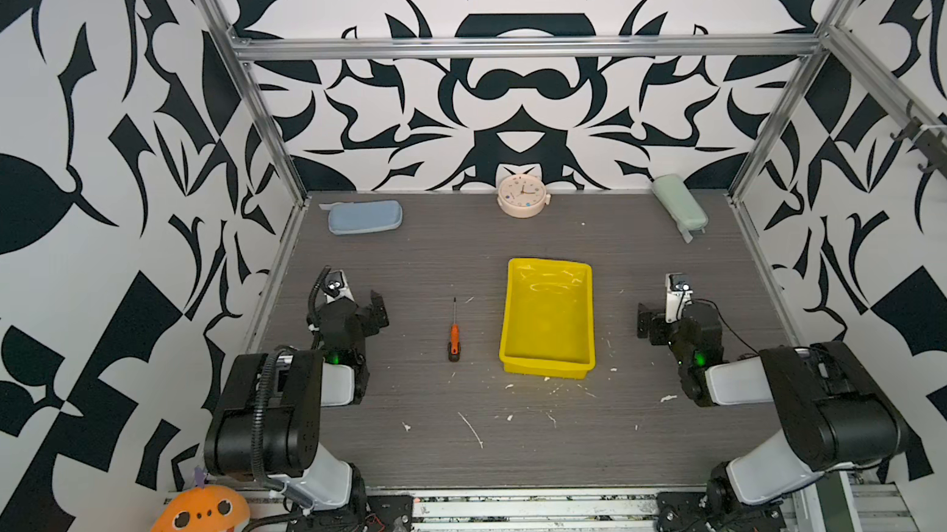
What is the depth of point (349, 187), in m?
1.26
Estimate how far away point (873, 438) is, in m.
0.46
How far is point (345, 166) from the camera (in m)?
1.21
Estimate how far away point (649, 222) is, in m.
1.18
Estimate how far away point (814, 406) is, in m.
0.48
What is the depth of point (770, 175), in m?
1.15
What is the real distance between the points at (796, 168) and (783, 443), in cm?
73.1
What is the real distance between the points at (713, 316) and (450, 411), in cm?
49.8
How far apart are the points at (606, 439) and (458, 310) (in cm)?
39.1
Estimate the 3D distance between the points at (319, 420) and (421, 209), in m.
0.75
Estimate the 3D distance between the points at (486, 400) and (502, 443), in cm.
8.4
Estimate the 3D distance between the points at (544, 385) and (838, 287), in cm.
61.3
